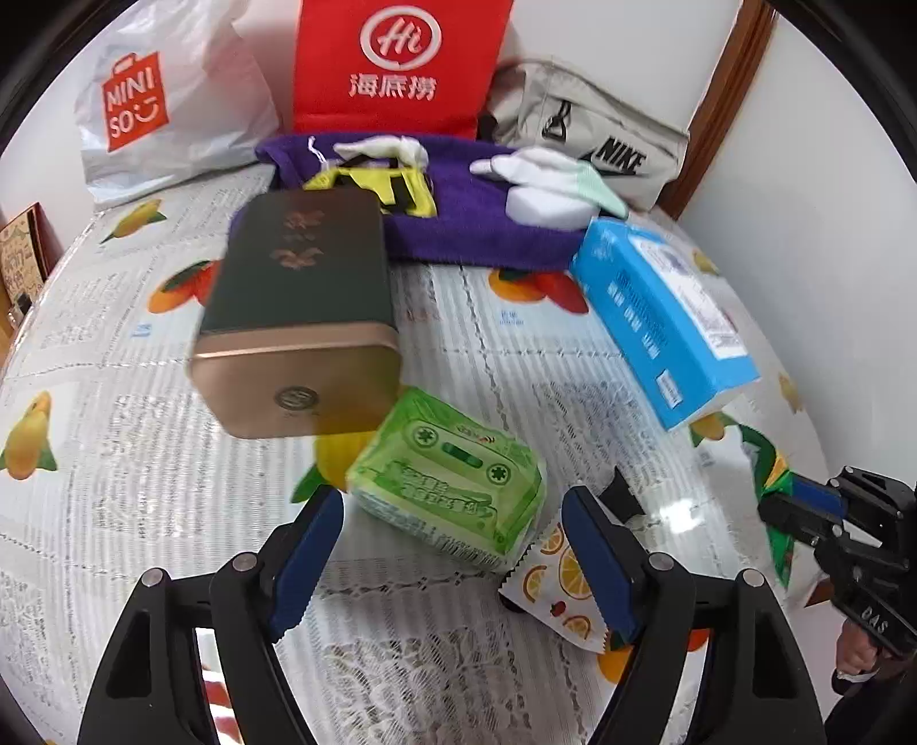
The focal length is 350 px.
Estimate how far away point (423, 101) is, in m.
0.297
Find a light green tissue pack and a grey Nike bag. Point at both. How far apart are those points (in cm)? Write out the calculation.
Light green tissue pack: pixel (453, 487), depth ~ 13.0 cm
Grey Nike bag: pixel (596, 138), depth ~ 34.7 cm
Offset across the image ~ 42.7 cm
Depth offset = 34.7 - 13.0 = 21.7 cm
Total distance = sqrt(offset across the image**2 + depth offset**2) = sqrt(42.7**2 + 21.7**2) = 47.9 cm
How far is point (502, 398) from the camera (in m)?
0.191
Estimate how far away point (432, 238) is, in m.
0.213
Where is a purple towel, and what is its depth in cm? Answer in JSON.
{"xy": [476, 241], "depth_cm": 22.3}
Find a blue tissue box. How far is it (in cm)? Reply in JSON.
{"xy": [659, 310], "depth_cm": 18.8}
